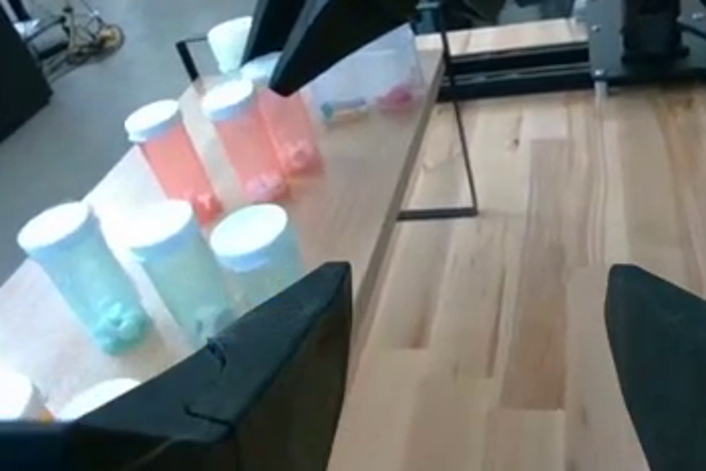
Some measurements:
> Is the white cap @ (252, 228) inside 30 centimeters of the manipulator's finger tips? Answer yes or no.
yes
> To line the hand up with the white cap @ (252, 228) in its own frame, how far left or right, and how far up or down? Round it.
left by 7 centimeters and down by 3 centimeters
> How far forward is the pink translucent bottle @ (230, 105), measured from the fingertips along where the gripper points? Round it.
21 centimeters
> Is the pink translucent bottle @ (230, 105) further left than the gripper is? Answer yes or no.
yes
